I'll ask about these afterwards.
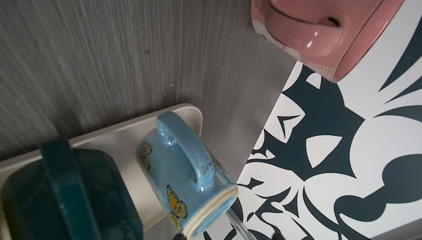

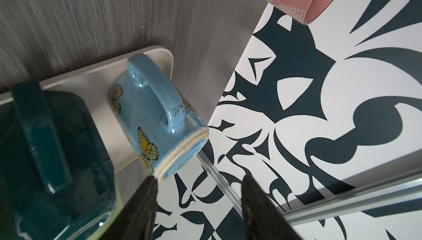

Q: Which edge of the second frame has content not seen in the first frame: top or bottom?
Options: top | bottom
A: bottom
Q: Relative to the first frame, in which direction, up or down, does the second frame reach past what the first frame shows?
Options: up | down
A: down
